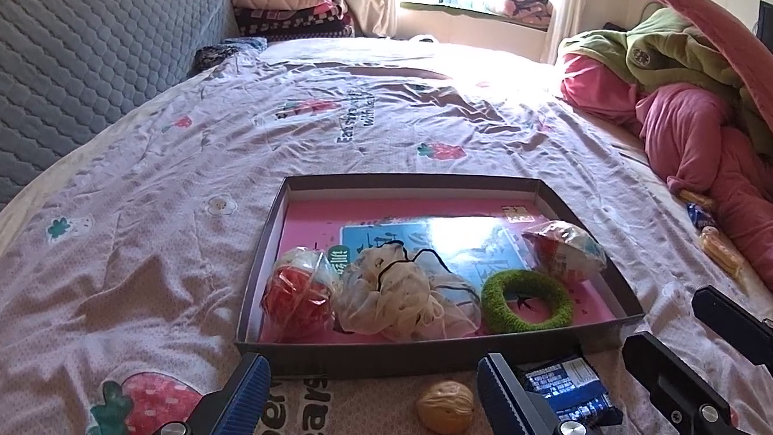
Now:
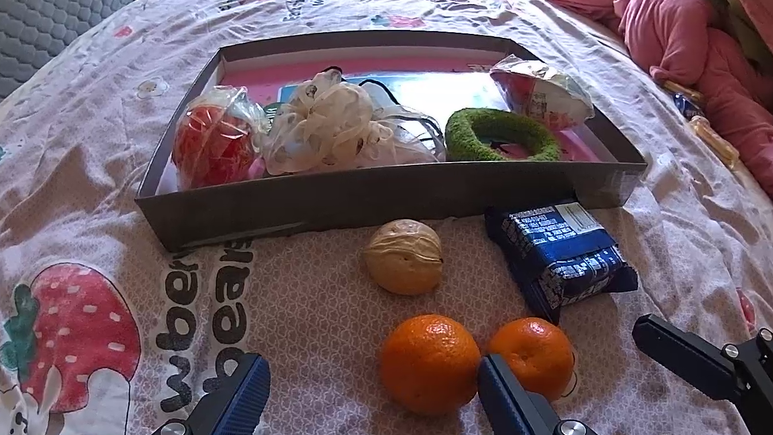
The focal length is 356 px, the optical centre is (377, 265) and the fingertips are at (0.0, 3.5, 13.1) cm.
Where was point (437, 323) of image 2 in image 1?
out of view
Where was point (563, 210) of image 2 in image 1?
[568, 366]
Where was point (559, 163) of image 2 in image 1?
[568, 328]
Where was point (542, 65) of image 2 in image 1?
[566, 225]
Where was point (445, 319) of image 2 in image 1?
out of view
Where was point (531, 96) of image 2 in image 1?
[554, 256]
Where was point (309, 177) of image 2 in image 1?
[379, 345]
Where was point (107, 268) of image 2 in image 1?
[202, 387]
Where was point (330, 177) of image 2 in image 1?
[395, 346]
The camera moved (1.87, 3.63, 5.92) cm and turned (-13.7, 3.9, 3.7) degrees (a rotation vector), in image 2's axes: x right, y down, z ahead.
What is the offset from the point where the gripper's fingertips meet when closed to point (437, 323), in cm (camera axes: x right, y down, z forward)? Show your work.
Match in image 1: out of view, so can't triangulate
Depth by eye ≈ 12.9 cm
Right of the camera = (x - centre x) · depth / focal length = (437 - 377) · 12.9 / 356 = 2.2 cm
Down from the camera = (y - centre y) · depth / focal length = (323 - 265) · 12.9 / 356 = 2.1 cm
Offset = (right, down, depth) - fingertips = (2.2, 2.1, 12.9) - (0.0, 3.5, 13.1) = (2.2, -1.4, -0.2) cm
Would the fingertips close on that exact spot? maybe
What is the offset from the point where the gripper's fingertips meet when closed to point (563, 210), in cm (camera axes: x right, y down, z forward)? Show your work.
Match in image 1: (568, 366)
Lens distortion: too large to triangulate
Depth by eye ≈ 16.5 cm
Right of the camera ≈ 9.7 cm
Down from the camera ≈ -2.9 cm
Offset = (right, down, depth) - fingertips = (9.7, -2.9, 16.5) - (0.0, 3.5, 13.1) = (9.7, -6.4, 3.4) cm
Would the fingertips close on that exact spot? no
